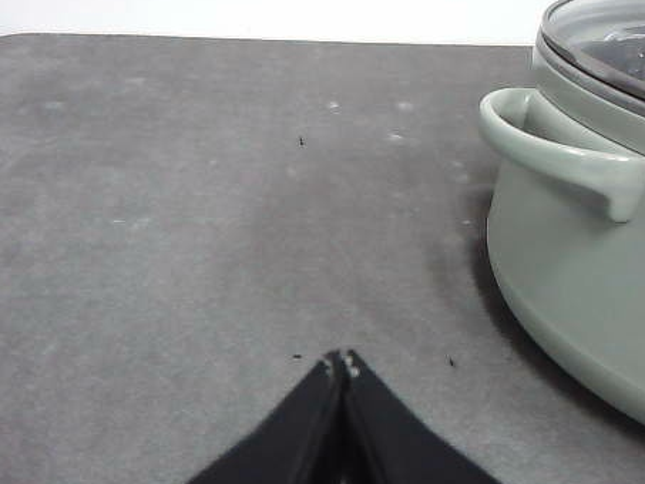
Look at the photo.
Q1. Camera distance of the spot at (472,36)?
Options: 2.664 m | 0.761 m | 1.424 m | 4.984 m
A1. 0.761 m

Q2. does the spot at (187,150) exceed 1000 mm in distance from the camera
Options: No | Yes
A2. No

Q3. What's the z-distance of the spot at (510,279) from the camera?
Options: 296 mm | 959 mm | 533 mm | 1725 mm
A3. 296 mm

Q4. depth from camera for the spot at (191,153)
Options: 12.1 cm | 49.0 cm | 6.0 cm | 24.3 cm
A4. 49.0 cm

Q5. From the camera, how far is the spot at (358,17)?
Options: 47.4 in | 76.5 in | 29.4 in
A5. 29.4 in

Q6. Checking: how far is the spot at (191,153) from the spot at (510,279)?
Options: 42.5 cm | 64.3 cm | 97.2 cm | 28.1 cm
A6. 28.1 cm

